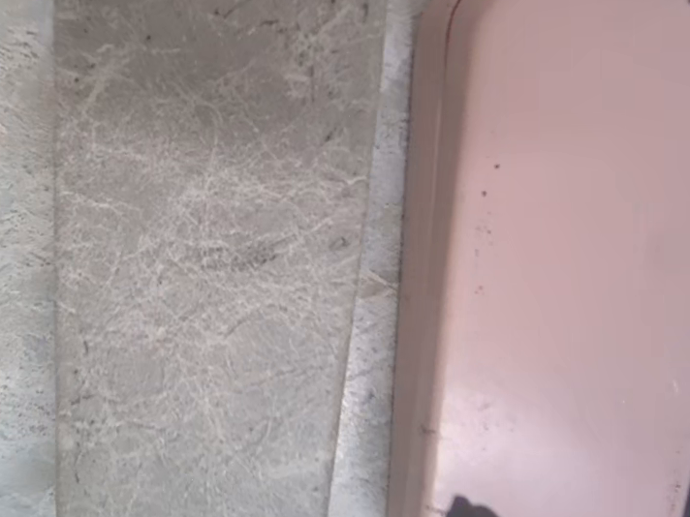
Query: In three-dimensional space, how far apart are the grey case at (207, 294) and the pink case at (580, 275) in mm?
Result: around 78 millimeters
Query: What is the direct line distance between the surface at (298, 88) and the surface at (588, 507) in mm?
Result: around 114 millimeters
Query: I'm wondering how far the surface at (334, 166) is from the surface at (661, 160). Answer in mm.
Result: around 64 millimeters
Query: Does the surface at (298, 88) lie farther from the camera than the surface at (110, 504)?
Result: no
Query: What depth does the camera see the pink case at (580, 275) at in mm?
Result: around 150 millimeters
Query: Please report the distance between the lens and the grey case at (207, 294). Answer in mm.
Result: around 138 millimeters
